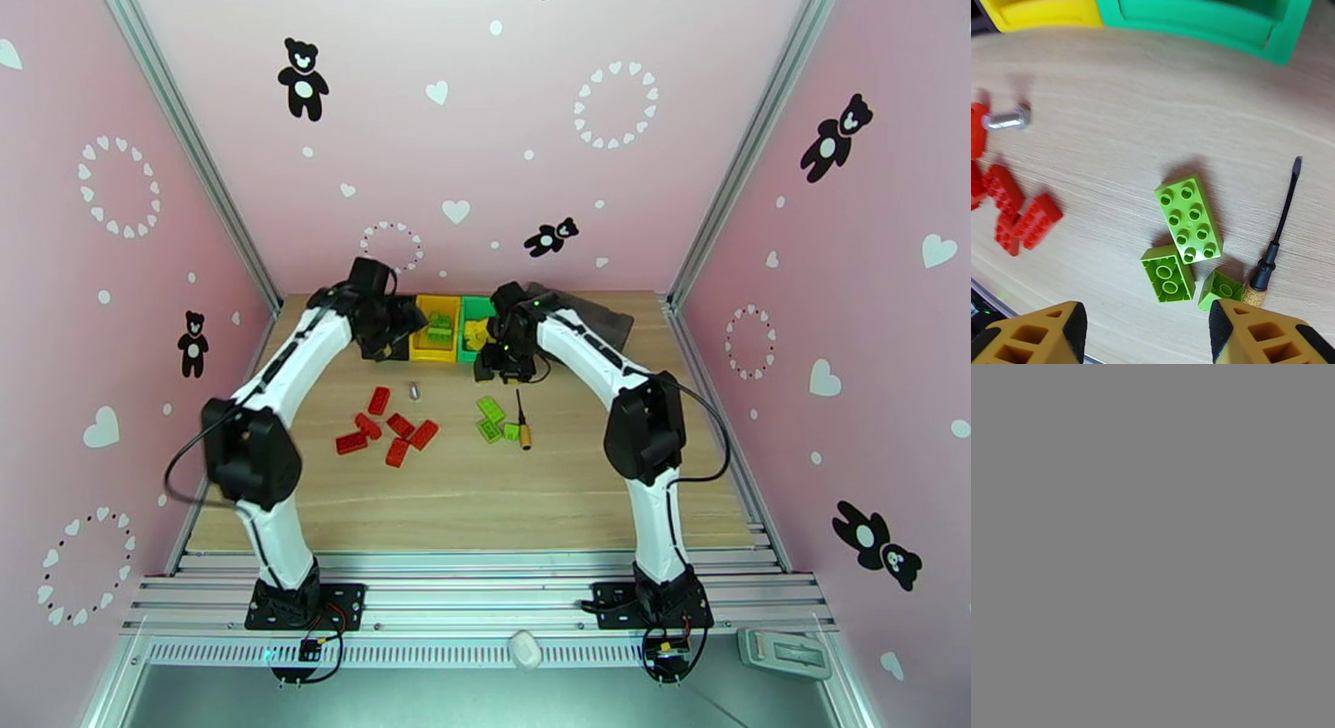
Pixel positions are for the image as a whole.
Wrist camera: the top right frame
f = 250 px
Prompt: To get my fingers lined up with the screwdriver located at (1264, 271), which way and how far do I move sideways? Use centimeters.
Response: 9.1 cm to the right

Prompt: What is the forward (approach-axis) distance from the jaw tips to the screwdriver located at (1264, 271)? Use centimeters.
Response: approx. 6.7 cm

